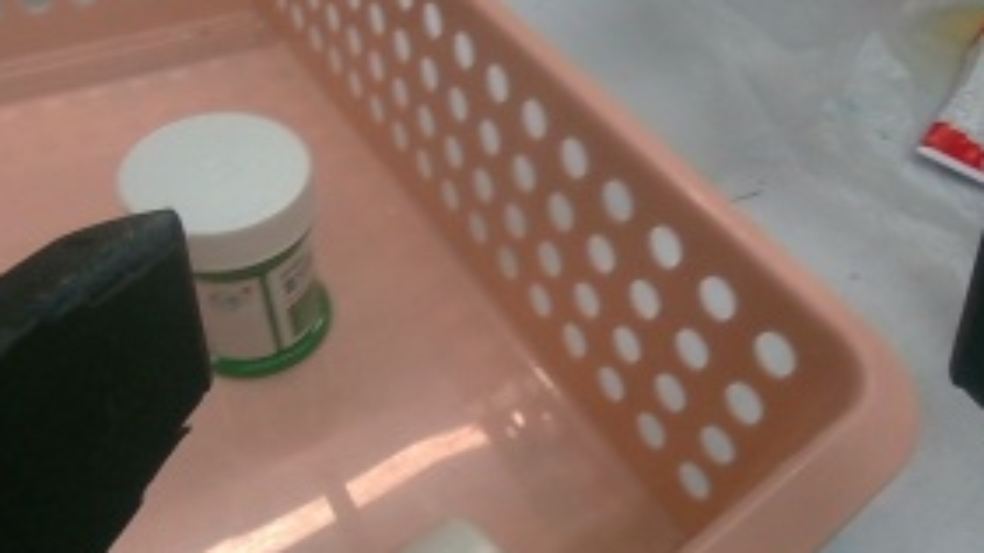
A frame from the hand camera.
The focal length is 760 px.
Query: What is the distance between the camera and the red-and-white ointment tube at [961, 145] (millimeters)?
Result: approximately 290 millimeters
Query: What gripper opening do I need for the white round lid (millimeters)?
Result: approximately 39 millimeters
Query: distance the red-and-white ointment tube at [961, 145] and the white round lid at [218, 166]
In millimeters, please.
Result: approximately 263 millimeters
